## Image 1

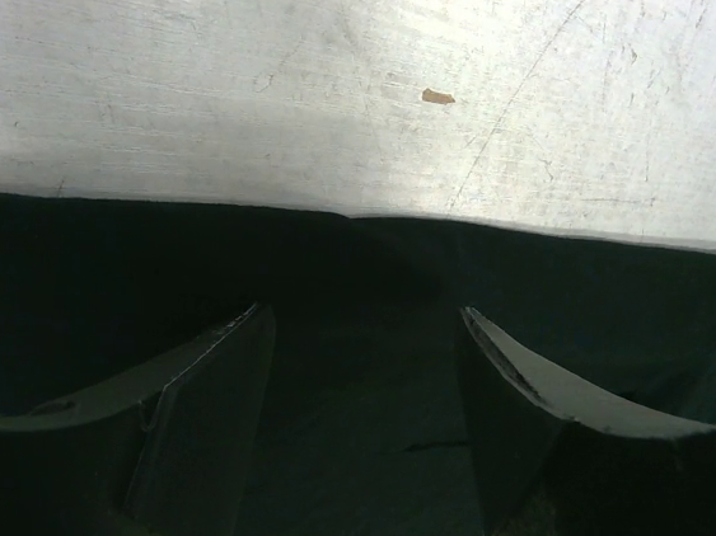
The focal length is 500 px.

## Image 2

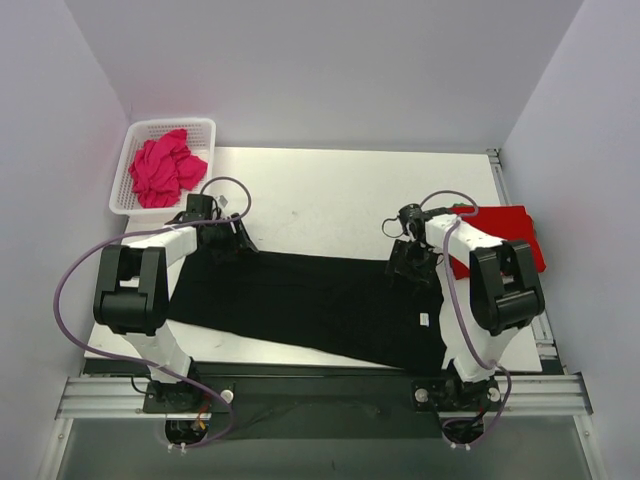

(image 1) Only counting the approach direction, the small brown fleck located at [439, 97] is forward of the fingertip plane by 5.2 centimeters.
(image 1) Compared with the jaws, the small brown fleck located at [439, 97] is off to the right.
